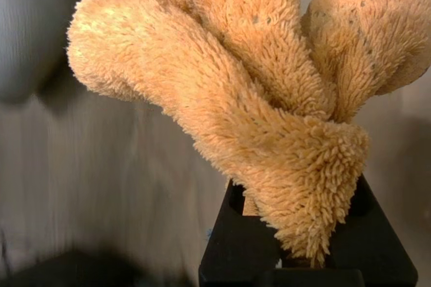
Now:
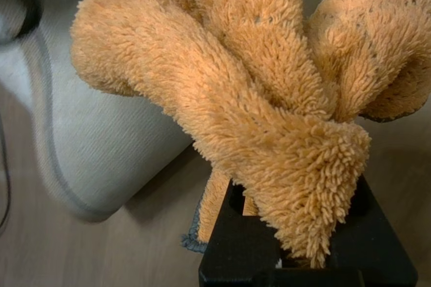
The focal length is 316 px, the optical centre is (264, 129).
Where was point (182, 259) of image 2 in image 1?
[86, 145]
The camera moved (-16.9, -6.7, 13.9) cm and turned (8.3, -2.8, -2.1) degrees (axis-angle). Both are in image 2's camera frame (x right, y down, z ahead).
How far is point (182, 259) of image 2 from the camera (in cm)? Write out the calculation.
Same point in image 1: (86, 145)
Lens distortion: small
Corrected for the turn = (86, 145) rotated by (-8.3, 2.8, 2.1) degrees = (102, 184)
Parallax in x = 102 - 182 = -80 px
Pixels from centre = 102 - 264 = -162 px
Depth = (focal length · move right - pixels from centre · move ahead) / parallax = (316 · (-16.9) - (-162) · 13.9) / (-80) = (-5340.4 - (-2251.8)) / (-80) = -3088.6 / (-80) = 38.6 cm
